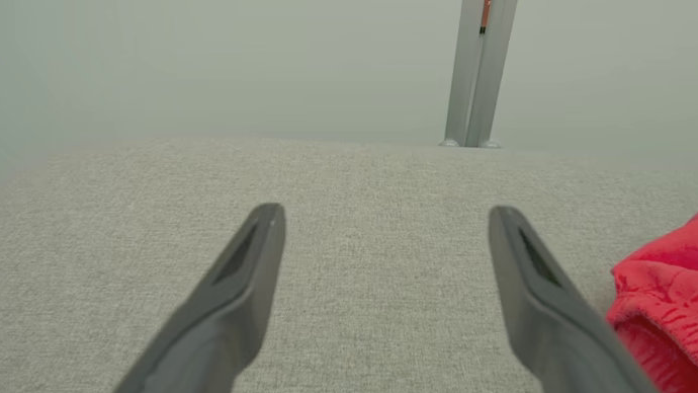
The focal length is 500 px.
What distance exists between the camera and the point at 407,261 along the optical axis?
1.010ft

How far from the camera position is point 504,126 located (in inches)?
31.05

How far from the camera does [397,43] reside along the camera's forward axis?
0.72 m

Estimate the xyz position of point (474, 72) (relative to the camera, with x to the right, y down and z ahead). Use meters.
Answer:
(0.194, -0.191, 0.748)

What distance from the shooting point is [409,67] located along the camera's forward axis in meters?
0.74

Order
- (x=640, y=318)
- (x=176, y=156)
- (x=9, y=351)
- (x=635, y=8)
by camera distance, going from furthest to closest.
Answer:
1. (x=635, y=8)
2. (x=176, y=156)
3. (x=9, y=351)
4. (x=640, y=318)

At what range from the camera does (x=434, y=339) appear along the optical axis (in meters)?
0.26

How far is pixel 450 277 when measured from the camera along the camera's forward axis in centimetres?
29.7

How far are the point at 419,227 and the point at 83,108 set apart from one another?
663mm

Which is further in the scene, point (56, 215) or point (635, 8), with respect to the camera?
point (635, 8)

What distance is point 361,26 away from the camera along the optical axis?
0.71 metres

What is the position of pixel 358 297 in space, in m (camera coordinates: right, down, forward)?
(0.006, 0.057, 0.281)

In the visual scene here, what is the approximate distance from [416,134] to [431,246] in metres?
0.50

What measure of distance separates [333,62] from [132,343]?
1.862ft

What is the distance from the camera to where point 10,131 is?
2.638 ft

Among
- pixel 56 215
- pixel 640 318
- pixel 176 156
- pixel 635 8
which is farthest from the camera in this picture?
pixel 635 8

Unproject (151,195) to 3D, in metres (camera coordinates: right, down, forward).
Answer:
(-0.148, -0.001, 0.378)

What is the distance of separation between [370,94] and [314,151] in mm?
337

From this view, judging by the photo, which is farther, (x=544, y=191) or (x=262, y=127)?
(x=262, y=127)

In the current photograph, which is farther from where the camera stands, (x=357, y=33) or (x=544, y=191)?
(x=357, y=33)

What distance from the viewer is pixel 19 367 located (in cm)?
24.3

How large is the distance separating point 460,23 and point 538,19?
0.374 feet

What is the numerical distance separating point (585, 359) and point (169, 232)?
0.31 m
